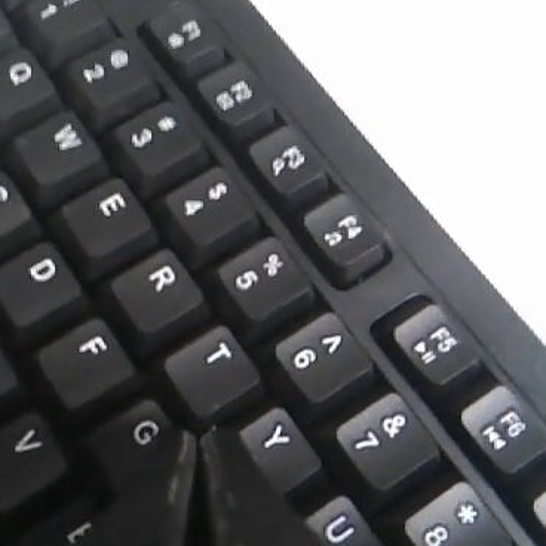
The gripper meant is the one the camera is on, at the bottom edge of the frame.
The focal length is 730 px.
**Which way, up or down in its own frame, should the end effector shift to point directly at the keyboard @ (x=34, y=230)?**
Up

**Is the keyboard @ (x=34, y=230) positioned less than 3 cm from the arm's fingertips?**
Nope

